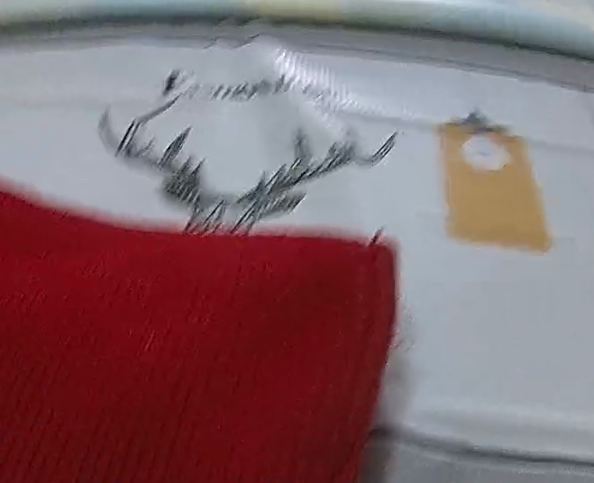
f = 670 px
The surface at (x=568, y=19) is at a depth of 549 mm.
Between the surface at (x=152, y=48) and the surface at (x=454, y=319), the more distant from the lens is the surface at (x=152, y=48).
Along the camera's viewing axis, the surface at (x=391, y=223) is 360 mm out.
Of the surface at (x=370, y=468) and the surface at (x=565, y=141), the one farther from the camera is the surface at (x=565, y=141).
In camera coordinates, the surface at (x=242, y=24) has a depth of 522 mm.
